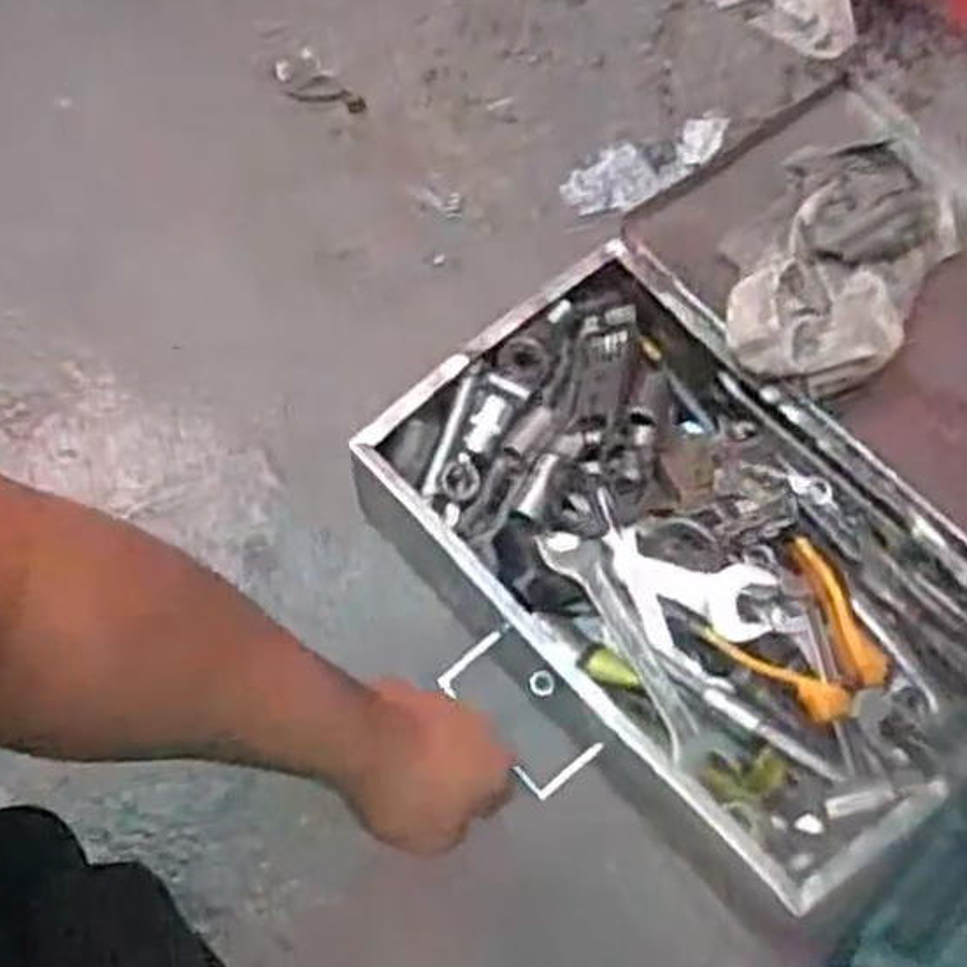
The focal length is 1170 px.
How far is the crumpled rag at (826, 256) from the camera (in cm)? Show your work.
Endpoints: (909, 161), (746, 369)
True span ≈ 17.5 cm
Apparent span = √((909 - 746)² + (369 - 161)²) = 264 px
Distance = focal length × true span / apparent span = 1170 × 17.5 / 264 = 77.6 cm
